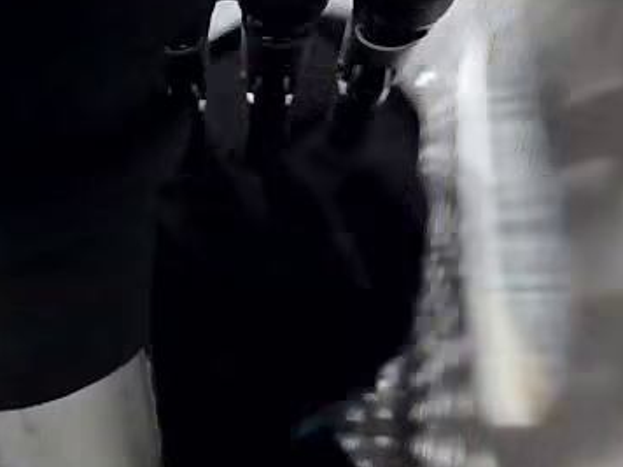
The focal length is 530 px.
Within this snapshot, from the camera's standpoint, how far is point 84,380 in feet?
0.208

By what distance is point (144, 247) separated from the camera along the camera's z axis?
68 mm

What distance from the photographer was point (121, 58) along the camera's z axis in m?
0.053

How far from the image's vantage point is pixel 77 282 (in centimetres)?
5.7

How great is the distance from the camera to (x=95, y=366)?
0.064m

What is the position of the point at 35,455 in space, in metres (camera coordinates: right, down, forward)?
(-0.037, 0.030, 0.064)

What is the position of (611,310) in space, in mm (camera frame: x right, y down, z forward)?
(51, 14, 101)

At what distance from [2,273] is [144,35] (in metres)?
0.029

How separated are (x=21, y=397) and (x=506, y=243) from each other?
10.6cm

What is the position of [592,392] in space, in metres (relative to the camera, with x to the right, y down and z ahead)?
(0.050, 0.029, 0.102)

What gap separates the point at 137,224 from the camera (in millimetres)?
64

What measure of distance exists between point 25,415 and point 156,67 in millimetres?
46

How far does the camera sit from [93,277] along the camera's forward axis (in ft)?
0.192

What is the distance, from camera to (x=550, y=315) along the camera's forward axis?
0.114m

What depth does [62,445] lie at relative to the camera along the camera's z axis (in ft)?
0.215

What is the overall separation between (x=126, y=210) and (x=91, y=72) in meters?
0.016
